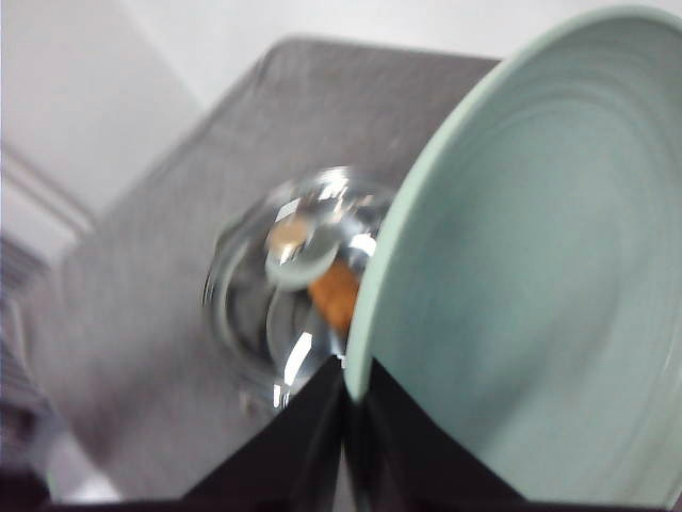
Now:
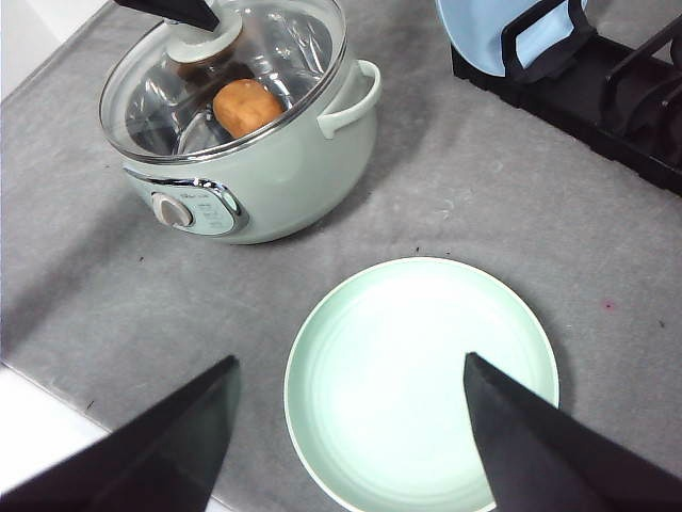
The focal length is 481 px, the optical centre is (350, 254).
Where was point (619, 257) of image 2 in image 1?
out of view
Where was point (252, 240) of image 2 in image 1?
hidden
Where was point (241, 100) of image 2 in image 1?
[329, 299]
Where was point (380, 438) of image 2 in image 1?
out of view
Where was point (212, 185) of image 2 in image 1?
hidden
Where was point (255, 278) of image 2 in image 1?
hidden
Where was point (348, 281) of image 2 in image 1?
out of view
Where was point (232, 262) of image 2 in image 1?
hidden
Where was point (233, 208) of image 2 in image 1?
hidden
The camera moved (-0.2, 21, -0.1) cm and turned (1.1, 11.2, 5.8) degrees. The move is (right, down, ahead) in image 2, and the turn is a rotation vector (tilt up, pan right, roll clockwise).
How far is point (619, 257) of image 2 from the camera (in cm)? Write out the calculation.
Same point in image 1: out of view, so can't triangulate
Estimated depth ≈ 39.2 cm
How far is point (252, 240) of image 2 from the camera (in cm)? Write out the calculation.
Same point in image 1: hidden, so can't triangulate
Estimated depth ≈ 45.9 cm
